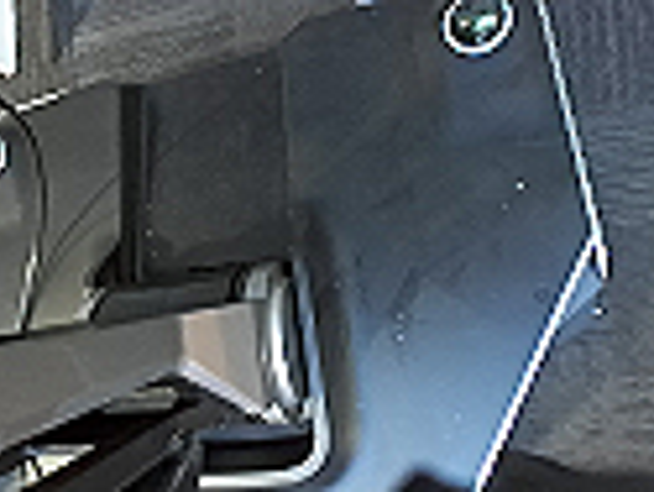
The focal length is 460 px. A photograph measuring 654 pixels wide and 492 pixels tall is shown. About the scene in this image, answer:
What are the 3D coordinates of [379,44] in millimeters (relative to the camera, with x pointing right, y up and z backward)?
(47, 185, -429)

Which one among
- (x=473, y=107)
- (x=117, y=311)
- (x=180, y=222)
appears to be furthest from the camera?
(x=180, y=222)

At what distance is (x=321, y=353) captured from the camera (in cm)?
38.7

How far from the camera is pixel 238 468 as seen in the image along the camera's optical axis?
0.370 meters

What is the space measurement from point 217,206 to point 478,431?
31.1 centimetres

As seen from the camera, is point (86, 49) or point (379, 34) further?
point (86, 49)

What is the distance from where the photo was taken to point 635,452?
617mm

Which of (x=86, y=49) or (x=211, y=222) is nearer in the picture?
(x=211, y=222)

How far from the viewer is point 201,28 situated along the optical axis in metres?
0.755

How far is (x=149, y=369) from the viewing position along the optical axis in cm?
20.1

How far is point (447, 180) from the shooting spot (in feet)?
1.309

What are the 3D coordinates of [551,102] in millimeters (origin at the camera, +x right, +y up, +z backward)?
(181, 117, -394)

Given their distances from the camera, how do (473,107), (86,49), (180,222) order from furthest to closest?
(86,49)
(180,222)
(473,107)

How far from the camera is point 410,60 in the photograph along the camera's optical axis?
0.421 meters

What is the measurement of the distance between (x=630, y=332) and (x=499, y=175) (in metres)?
0.376

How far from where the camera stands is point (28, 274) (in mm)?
467

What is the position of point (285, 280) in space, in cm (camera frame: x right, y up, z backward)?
(-3.3, -2.7, -35.5)

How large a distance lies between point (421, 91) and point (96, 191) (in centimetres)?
34.3

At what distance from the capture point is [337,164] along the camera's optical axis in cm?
42.0

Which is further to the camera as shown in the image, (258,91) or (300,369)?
(258,91)

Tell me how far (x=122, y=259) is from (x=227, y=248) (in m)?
0.110

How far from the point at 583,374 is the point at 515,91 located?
1.362 ft

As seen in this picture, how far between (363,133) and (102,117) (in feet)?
0.958
